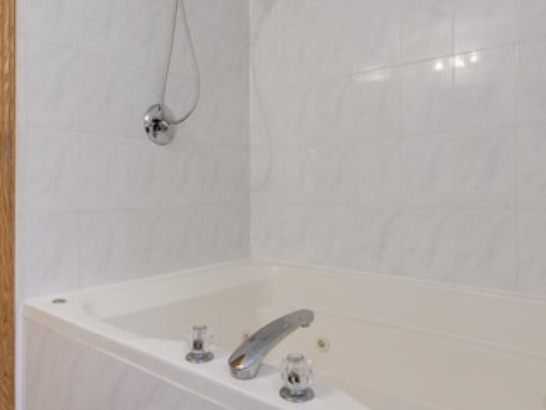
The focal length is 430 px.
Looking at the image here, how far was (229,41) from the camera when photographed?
1850mm

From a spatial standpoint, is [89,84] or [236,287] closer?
[89,84]

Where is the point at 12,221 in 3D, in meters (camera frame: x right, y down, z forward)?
(-0.75, 0.05, 1.17)

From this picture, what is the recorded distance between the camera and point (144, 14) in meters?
1.49

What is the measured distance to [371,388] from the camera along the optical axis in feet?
4.87

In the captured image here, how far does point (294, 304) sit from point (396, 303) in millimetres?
404

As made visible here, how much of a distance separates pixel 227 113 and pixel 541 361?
54.3 inches

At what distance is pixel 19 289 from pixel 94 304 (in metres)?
0.22

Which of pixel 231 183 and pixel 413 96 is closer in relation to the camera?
pixel 413 96

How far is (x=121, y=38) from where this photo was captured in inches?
55.8

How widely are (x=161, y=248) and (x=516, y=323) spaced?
116 cm

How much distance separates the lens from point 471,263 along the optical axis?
147 cm

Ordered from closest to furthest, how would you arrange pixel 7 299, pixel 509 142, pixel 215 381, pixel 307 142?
pixel 215 381 < pixel 7 299 < pixel 509 142 < pixel 307 142

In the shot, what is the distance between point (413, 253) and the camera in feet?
5.15

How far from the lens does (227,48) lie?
6.05 feet

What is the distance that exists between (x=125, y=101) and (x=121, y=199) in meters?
0.34

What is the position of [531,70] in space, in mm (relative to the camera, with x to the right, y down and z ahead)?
(758, -401, 1356)

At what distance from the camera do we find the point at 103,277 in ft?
4.53

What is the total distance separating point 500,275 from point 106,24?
1501mm

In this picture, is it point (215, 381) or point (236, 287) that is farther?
point (236, 287)

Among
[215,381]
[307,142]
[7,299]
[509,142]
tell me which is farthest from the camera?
[307,142]

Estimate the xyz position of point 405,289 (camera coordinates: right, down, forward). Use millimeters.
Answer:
(441, 288, 1534)

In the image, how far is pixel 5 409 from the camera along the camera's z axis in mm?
1167
